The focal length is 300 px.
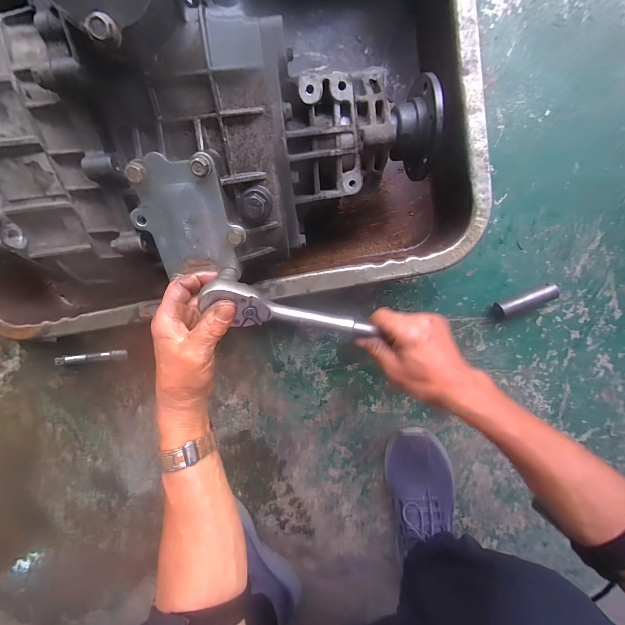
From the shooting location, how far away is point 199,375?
25.5 centimetres

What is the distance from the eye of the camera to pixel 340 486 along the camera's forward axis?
1.647ft

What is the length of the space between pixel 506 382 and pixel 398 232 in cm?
29.2

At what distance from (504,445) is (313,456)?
304 mm

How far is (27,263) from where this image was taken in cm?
45.5

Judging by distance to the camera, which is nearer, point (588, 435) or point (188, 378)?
point (188, 378)

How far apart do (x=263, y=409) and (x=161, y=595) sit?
25.9cm

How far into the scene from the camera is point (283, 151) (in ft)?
0.925

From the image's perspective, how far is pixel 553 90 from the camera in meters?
0.402

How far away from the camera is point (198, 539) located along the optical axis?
25.2cm

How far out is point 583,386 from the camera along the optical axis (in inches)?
18.32

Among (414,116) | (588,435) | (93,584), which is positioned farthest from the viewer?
(93,584)

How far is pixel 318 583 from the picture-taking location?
527mm

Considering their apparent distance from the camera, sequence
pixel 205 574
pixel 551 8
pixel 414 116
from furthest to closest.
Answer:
pixel 551 8 > pixel 414 116 > pixel 205 574

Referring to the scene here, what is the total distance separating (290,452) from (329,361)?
0.565 feet

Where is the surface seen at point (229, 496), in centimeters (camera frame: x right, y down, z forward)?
(-7.9, 17.7, 28.6)

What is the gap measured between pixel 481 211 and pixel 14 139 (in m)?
0.454

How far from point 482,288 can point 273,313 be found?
33.9cm

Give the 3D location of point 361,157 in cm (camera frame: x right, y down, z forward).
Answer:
(5.0, -16.0, 30.7)

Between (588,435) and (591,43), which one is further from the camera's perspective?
(588,435)

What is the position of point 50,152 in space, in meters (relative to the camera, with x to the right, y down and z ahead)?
(-0.231, -0.141, 0.262)

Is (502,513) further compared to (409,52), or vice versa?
(502,513)

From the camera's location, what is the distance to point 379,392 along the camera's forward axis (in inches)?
18.84
